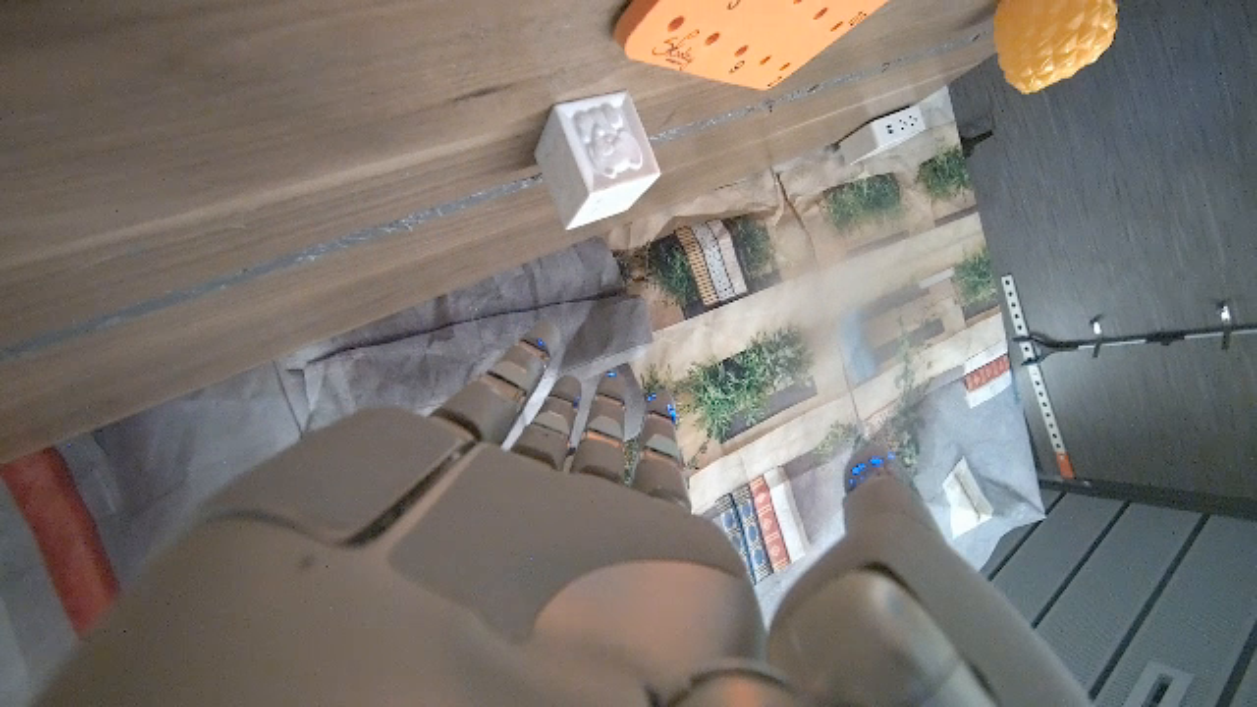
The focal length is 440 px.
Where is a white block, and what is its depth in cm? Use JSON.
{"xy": [598, 156], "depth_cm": 25.6}
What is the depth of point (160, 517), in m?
0.44
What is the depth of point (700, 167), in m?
0.53
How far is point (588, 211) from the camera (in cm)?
27.9
